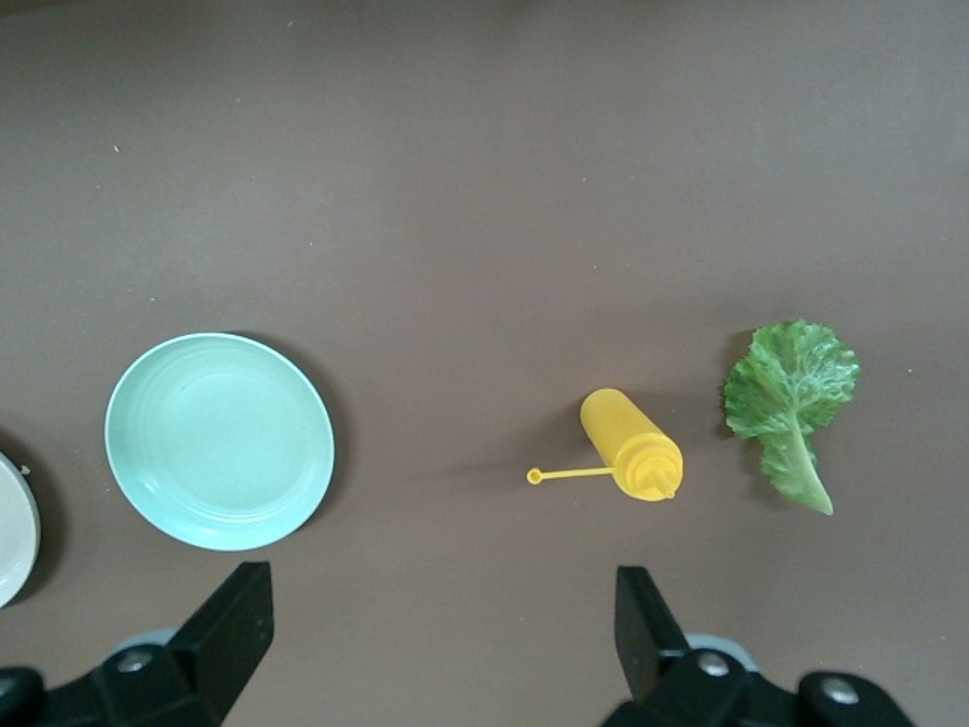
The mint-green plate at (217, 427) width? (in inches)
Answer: Around 7.8 inches, I'd say.
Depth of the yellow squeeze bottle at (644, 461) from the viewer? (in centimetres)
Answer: Looks like 38.5 centimetres.
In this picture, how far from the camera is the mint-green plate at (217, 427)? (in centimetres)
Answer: The camera is 52.5 centimetres from the mint-green plate at (217, 427).
